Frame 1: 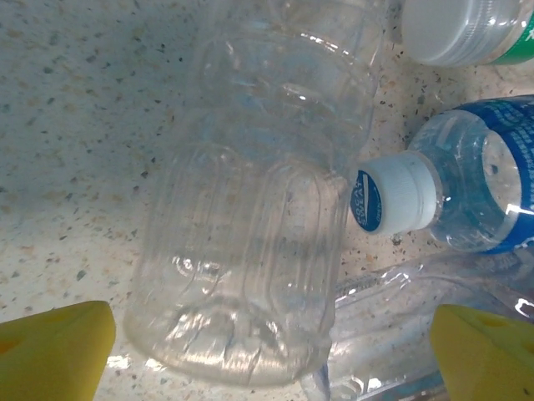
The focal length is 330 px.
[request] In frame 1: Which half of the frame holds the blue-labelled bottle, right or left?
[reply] Right
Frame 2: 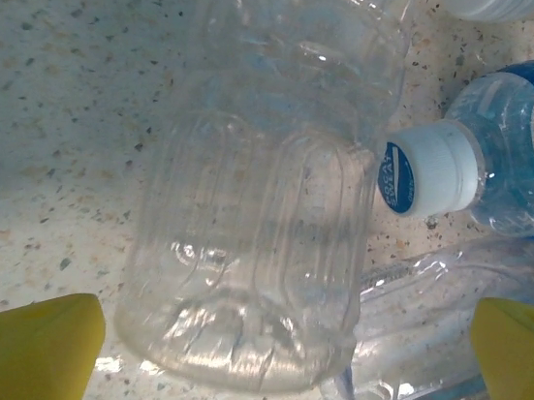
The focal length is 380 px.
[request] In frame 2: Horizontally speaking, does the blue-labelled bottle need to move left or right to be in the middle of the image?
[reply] Left
